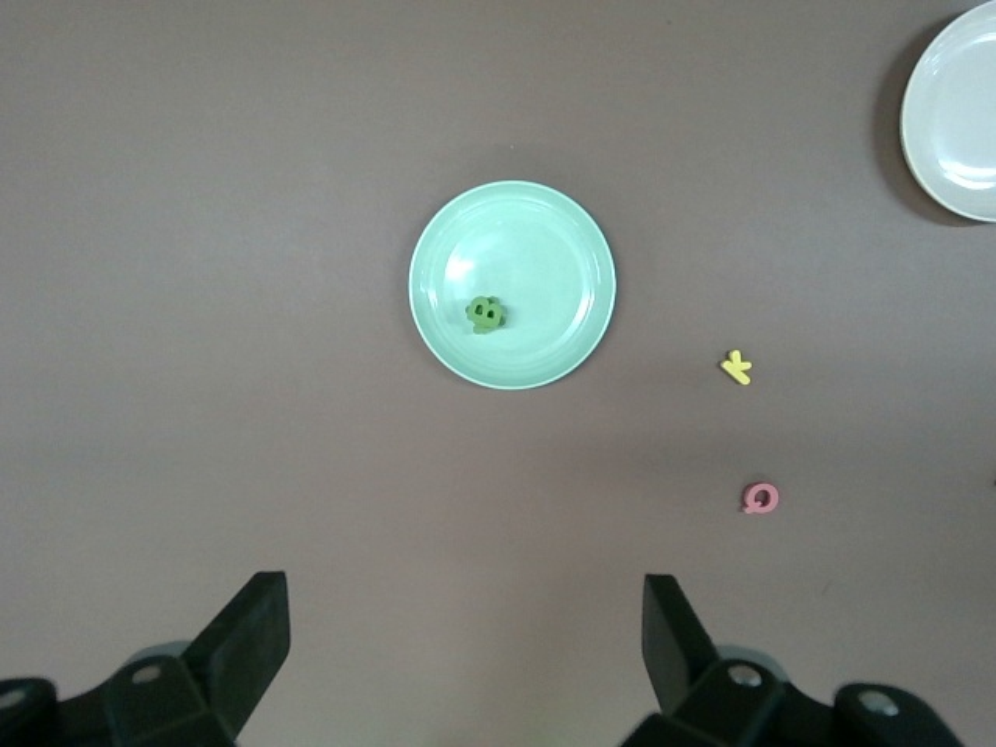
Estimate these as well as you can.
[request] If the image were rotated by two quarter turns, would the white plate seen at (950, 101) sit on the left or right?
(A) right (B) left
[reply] B
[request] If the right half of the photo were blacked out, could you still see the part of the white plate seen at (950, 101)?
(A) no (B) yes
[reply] A
